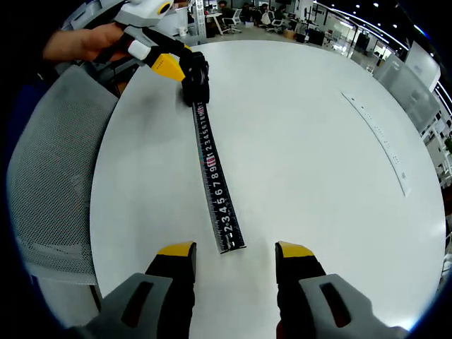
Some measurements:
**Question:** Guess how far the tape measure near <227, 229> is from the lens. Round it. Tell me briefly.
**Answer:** The tape measure near <227, 229> sits 14 cm from the camera.

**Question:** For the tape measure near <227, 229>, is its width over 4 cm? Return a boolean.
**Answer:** False

